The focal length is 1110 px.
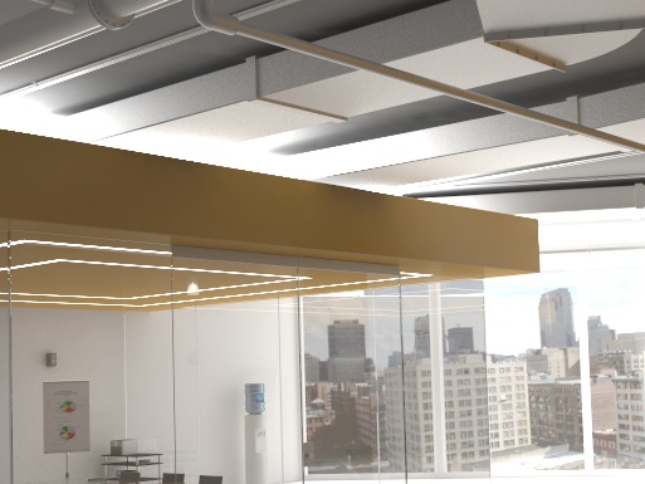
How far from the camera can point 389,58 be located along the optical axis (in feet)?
25.1

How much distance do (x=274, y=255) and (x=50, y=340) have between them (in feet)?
9.30

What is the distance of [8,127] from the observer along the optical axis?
10.7 m

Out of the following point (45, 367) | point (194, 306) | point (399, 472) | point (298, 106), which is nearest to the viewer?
point (298, 106)

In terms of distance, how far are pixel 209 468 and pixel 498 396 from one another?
11.7 m

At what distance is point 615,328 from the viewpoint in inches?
831

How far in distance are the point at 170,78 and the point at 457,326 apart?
5.80m

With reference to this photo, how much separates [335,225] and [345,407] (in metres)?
2.07

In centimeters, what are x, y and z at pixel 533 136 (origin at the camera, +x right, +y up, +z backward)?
(186, 93, -983)

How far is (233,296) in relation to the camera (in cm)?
1108

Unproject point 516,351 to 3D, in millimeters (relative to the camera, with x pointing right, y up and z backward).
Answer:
(3762, -2123, -21461)

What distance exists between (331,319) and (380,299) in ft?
2.88

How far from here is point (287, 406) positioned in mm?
11470

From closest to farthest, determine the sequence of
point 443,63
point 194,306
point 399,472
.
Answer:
point 443,63, point 194,306, point 399,472

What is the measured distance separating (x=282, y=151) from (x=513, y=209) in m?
3.95

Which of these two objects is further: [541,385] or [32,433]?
[541,385]

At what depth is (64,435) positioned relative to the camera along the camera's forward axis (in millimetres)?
9465

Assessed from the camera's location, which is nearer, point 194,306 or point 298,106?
point 298,106

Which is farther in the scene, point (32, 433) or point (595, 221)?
point (595, 221)

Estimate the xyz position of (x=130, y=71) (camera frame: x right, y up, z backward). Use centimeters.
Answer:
(-155, 137, -915)

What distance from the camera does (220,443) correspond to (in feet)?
35.3

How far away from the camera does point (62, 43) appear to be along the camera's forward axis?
822 cm

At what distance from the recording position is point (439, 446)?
13277mm
